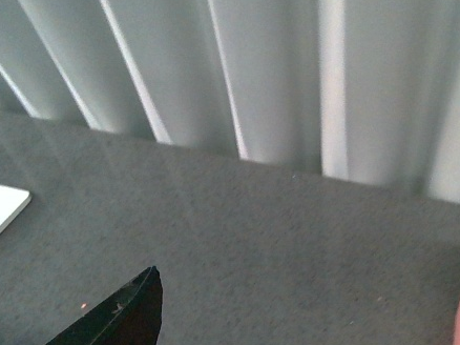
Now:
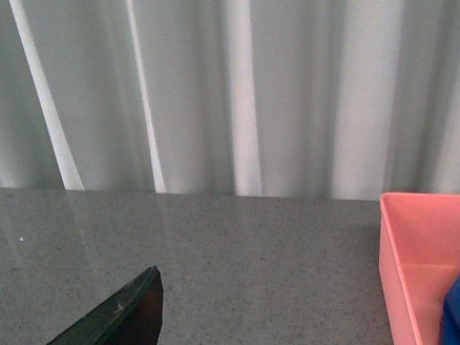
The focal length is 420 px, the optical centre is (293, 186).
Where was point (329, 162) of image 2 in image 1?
[430, 154]
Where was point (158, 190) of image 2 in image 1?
[241, 156]
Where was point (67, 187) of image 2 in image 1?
[157, 139]
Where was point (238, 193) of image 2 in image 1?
[324, 171]
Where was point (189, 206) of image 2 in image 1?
[268, 184]
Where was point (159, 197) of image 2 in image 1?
[240, 165]
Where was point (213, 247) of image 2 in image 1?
[282, 247]
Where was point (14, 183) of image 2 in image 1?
[113, 128]
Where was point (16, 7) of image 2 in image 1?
out of view
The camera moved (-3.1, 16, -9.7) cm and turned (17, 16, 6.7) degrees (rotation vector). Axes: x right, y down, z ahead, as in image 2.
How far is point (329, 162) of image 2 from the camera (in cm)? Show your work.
Match in image 1: (430, 154)
Lens distortion: small
Corrected for the turn = (430, 154) rotated by (-17, -16, -6.7) degrees = (312, 271)
Parallax in y = 271 - 162 = 109 px
Pixels from centre = 271 - 186 = 85 px
Depth = (focal length · move down - pixels from centre · move ahead) / parallax = (420 · 16 - 85 · (-9.7)) / 109 = (6720 - (-824.5)) / 109 = 7544.5 / 109 = 69.2 cm
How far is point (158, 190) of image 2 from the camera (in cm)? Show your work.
Match in image 1: (241, 156)
Lens distortion: small
Corrected for the turn = (241, 156) rotated by (-17, -16, -6.7) degrees = (115, 300)
Parallax in y = 300 - 190 = 110 px
Pixels from centre = 300 - 186 = 114 px
Depth = (focal length · move down - pixels from centre · move ahead) / parallax = (420 · 16 - 114 · (-9.7)) / 110 = (6720 - (-1105.8)) / 110 = 7825.8 / 110 = 71.1 cm
